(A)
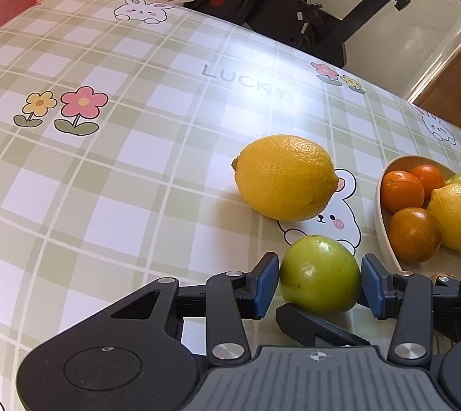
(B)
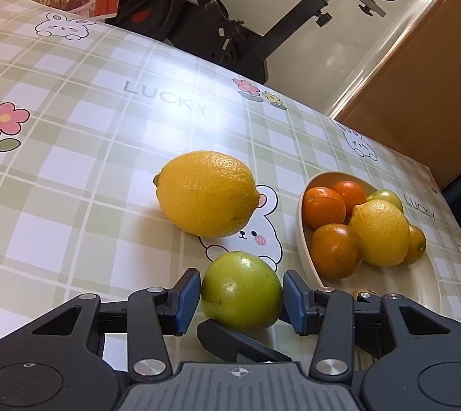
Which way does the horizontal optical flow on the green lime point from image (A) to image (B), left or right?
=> left
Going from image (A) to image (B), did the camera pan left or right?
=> right
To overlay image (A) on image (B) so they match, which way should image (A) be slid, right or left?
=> left
